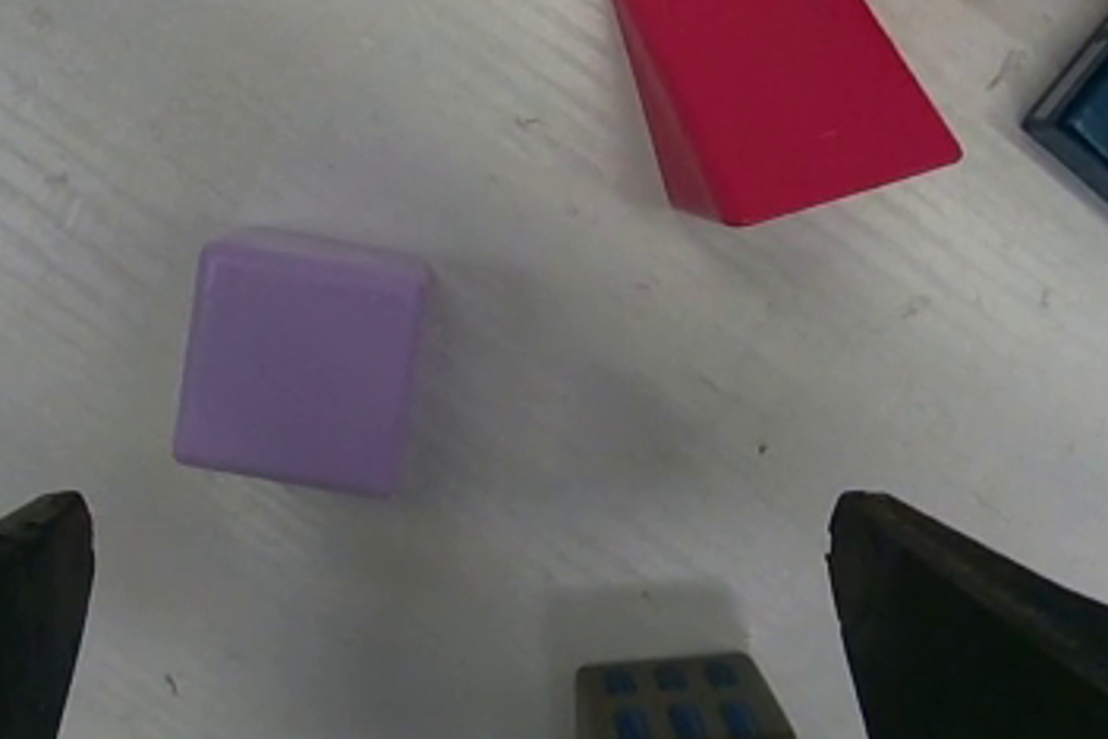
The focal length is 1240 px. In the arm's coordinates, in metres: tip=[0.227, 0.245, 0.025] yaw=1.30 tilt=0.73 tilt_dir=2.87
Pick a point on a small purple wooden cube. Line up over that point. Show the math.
Small purple wooden cube: pixel (310, 325)
Going straight down, the gripper lands at: (469, 423)
Error right in the picture ~ -0.020 m
Error up in the picture ~ 0.018 m
Picture right, in the arm's axes = (cos(yaw), sin(yaw)) = (cos(1.30), sin(1.30)) = (0.267, 0.964)
Picture up, in the arm's axes = (-sin(yaw), cos(yaw)) = (-0.964, 0.267)
Move = error right * picture right + error up * picture up = -0.020 * (0.267, 0.964) + 0.018 * (-0.964, 0.267) = (-0.023, -0.014) m
Goal = tip + move = (0.227, 0.245) + (-0.023, -0.014) = (0.204, 0.231) m
Distance to move = sqrt((-0.023)**2 + (-0.014)**2) = 0.027 m
Already lined up (within 0.02 m)? 0.027 >= 0.02, so no
